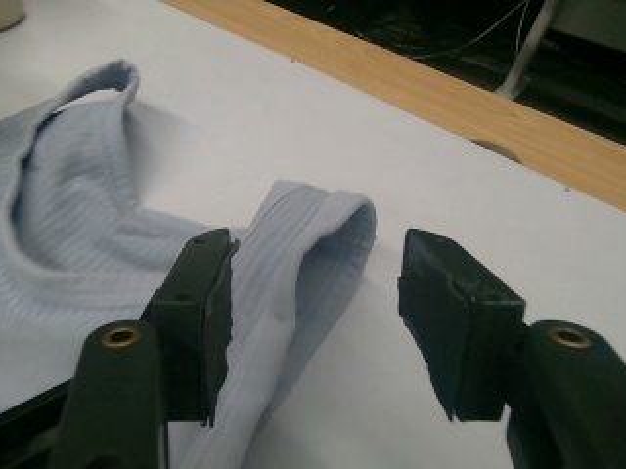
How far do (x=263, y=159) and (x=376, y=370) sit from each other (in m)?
0.133

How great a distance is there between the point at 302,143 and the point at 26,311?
0.549 ft

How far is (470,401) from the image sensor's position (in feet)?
0.254

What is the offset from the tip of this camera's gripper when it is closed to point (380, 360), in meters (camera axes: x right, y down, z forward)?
(0.027, 0.043, 0.062)

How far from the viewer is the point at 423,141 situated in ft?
0.878

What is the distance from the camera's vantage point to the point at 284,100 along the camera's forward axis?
28.2 centimetres

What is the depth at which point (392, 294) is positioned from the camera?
0.196 metres

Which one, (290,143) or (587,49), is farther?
(587,49)

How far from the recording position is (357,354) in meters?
0.176

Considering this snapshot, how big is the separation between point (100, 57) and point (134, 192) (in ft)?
0.481

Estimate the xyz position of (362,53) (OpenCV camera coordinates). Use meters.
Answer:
(0.042, -0.156, 0.370)

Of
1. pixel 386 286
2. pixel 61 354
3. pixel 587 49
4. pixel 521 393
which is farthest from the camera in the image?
pixel 587 49

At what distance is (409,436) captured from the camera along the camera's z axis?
0.518ft

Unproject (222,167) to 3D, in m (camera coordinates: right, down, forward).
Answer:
(-0.052, -0.038, 0.237)

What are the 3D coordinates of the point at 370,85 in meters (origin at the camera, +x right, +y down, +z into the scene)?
(0.045, -0.118, 0.340)

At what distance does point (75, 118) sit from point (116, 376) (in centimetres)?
20.0

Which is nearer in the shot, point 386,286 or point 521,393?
point 521,393

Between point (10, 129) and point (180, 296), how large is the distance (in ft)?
0.684

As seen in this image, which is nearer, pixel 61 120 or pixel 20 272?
pixel 20 272

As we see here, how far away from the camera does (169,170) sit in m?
0.232

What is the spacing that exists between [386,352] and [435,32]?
5.393ft

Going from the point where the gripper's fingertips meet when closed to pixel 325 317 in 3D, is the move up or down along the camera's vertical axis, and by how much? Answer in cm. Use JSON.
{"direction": "down", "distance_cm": 2.7}

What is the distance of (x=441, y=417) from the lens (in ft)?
0.536

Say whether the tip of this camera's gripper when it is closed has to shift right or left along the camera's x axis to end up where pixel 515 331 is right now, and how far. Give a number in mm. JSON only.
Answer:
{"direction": "right", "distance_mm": 33}

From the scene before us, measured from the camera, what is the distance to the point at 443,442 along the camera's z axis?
0.518ft

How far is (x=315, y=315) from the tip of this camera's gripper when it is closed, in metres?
0.075

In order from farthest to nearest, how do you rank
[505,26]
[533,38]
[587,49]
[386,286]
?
[587,49] → [505,26] → [533,38] → [386,286]
